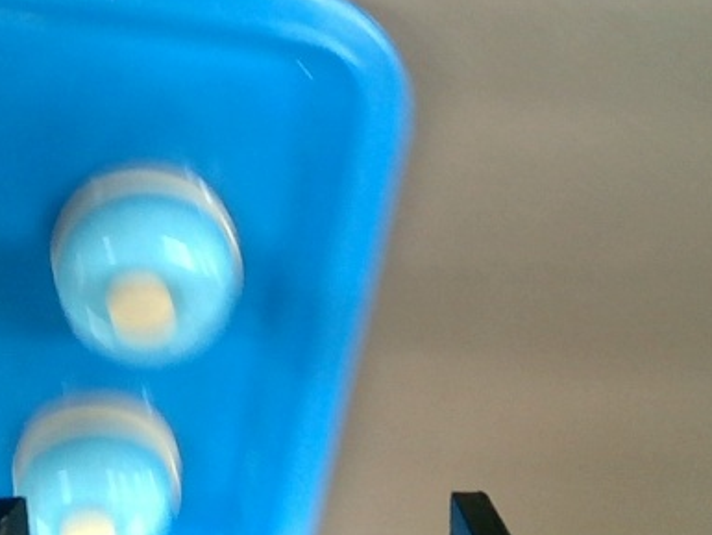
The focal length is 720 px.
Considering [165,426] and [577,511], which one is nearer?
[165,426]

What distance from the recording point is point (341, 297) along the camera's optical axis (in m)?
0.24

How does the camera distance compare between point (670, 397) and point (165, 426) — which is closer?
point (165, 426)

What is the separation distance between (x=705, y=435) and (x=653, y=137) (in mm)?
152

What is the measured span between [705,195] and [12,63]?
259 mm

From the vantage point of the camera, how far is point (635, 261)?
298 mm

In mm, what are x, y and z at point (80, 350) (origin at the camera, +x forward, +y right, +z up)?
(266, -105, -32)

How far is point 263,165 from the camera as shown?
0.25 m

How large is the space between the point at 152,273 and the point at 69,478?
0.295ft

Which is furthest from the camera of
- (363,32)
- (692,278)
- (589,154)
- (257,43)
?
(692,278)

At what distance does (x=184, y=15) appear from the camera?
0.20 meters

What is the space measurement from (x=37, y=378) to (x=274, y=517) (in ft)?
0.35

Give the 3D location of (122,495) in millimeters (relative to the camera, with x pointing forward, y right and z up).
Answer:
(251, -83, -81)

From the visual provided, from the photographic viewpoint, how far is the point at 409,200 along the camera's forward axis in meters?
0.27

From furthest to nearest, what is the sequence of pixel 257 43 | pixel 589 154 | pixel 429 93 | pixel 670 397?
pixel 670 397
pixel 589 154
pixel 429 93
pixel 257 43

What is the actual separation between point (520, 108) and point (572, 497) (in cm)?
19.0

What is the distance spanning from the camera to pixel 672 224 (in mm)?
294

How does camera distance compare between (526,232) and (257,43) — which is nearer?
(257,43)

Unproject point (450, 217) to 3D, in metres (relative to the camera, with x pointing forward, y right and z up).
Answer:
(0.274, 0.035, 0.019)

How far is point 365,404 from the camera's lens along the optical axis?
30.3 cm

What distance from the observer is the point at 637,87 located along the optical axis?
26.6 centimetres

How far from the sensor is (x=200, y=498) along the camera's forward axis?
0.995ft

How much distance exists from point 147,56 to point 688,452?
0.30 metres
